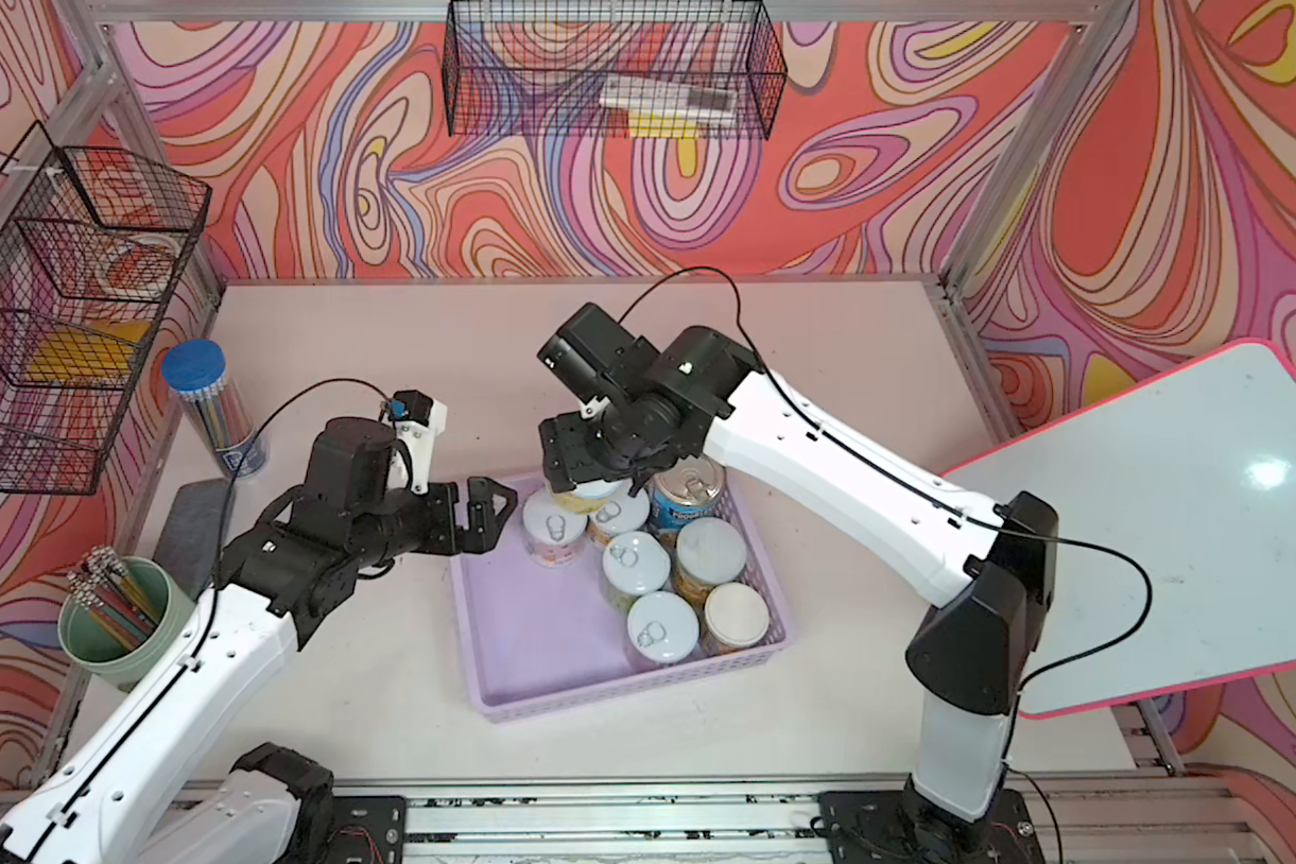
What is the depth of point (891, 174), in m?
1.126
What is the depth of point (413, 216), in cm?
116.8
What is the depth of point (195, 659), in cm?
48.8
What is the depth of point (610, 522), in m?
0.908
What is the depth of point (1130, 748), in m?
0.812
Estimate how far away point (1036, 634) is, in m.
0.505
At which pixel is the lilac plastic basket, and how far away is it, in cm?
(552, 639), 87.4 cm
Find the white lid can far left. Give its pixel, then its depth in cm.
(637, 562), 87.3 cm
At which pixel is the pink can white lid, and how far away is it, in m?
(661, 626), 0.827 m
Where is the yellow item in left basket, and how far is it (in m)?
(103, 352), 0.728 m
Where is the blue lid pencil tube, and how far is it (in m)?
(197, 369), 0.867 m
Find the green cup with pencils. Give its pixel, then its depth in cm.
(103, 581), 74.0 cm
